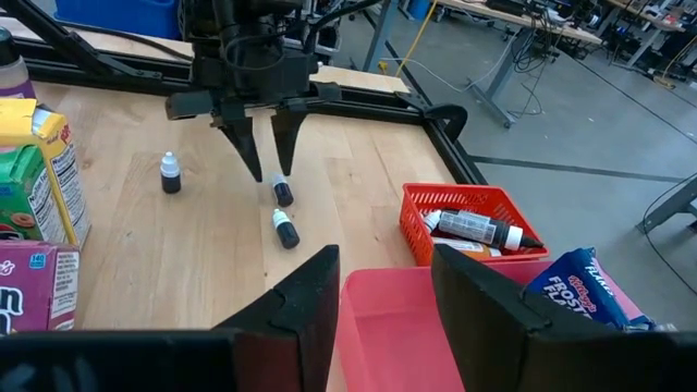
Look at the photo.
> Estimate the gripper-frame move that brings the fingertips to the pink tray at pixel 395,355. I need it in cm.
Measured from the fingertips in the end effector's frame, the pink tray at pixel 395,355 lies 3.1cm to the right, 19.2cm down and 15.4cm forward.
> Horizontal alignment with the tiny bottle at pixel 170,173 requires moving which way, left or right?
Left!
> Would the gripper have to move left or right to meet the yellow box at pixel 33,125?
For the yellow box at pixel 33,125, it's left.
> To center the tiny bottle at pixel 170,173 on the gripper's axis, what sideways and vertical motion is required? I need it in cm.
It's 19.8cm to the left and 4.9cm down in the gripper's frame.
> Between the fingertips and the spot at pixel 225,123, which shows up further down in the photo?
In the photo, the fingertips appear further down.
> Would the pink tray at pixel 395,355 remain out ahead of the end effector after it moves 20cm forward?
no
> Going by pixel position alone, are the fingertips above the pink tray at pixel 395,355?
Yes.
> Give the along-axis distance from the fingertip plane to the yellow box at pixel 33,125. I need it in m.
0.137m from the fingertips.
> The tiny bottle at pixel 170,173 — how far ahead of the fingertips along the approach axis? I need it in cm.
The tiny bottle at pixel 170,173 is 25.5cm ahead.
